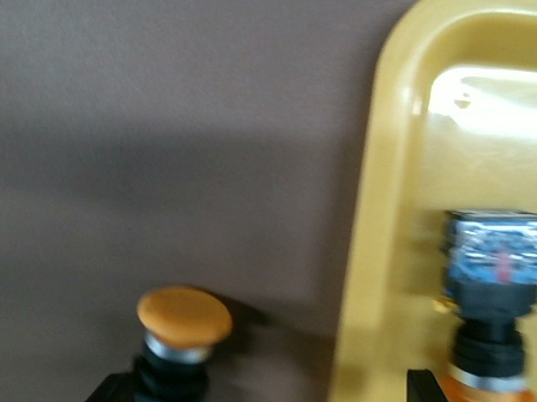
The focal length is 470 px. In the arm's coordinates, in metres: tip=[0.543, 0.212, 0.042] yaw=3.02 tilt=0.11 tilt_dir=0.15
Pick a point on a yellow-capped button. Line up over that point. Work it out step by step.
Yellow-capped button: pixel (185, 317)
Going straight down, the gripper lands at: (287, 327)
Offset right in the picture ≈ -0.040 m
Offset up in the picture ≈ 0.012 m
Picture right, in the arm's axes = (cos(yaw), sin(yaw)) = (cos(3.02), sin(3.02)) = (-0.993, 0.121)
Picture up, in the arm's axes = (-sin(yaw), cos(yaw)) = (-0.121, -0.993)
Move = offset right × picture right + offset up × picture up = -0.040 × (-0.993, 0.121) + 0.012 × (-0.121, -0.993) = (0.038, -0.017) m
Target = tip + move = (0.543, 0.212) + (0.038, -0.017) = (0.581, 0.195) m
Length of the move = √(0.038² + (-0.017)²) = 0.042 m
Lined up before the move (within 0.02 m)? 0.042 ≥ 0.02, so no
